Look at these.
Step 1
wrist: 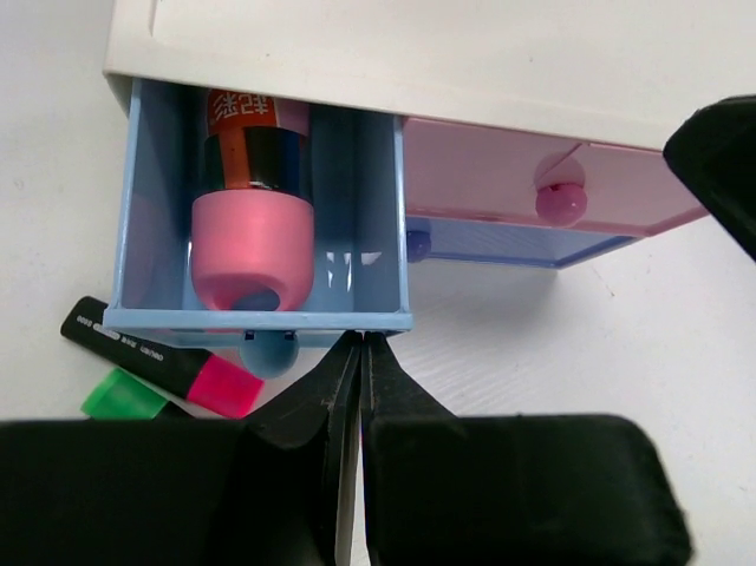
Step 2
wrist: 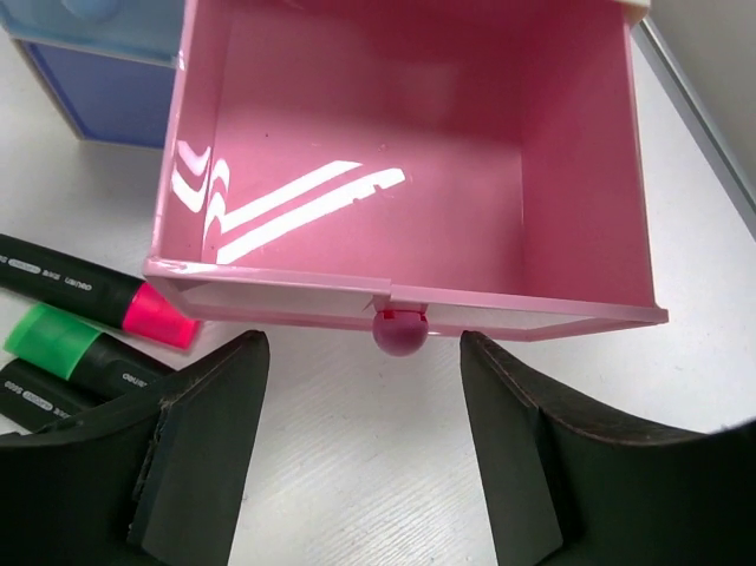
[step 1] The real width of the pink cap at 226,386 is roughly 3cm.
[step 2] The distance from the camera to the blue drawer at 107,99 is 21cm.
